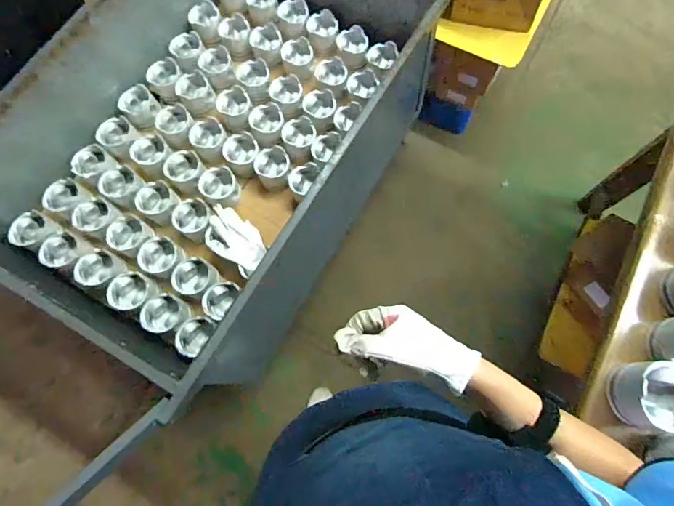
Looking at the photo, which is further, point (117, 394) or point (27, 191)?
point (117, 394)

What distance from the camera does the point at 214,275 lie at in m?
1.058

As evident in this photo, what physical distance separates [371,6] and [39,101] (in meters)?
0.890

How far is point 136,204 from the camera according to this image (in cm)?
112.0

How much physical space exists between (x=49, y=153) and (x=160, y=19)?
0.477 m

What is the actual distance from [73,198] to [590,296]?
1.416 m

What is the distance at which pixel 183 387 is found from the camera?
2.559 feet

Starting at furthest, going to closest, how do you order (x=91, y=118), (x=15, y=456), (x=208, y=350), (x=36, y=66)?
(x=15, y=456)
(x=91, y=118)
(x=36, y=66)
(x=208, y=350)

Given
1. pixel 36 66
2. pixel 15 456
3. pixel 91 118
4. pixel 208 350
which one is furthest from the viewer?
pixel 15 456

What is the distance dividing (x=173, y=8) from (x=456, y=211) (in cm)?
118.7

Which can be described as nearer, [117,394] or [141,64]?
[141,64]

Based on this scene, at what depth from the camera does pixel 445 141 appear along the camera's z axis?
160.6cm

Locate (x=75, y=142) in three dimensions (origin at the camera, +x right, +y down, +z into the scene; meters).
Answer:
(-0.668, -0.283, 1.147)

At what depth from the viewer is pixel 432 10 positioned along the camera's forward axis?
102.2 cm

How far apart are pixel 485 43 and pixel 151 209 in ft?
3.650

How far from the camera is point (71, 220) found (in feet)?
3.632

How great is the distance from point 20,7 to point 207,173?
49.4cm

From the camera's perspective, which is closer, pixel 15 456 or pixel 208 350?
pixel 208 350

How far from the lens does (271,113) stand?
46.51 inches

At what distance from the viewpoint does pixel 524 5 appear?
46.82 inches

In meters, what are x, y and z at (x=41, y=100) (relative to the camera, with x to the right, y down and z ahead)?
(-0.696, -0.362, 1.065)

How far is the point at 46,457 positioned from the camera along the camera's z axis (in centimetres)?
141.3

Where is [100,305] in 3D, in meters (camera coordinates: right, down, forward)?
(-0.576, 0.130, 1.091)
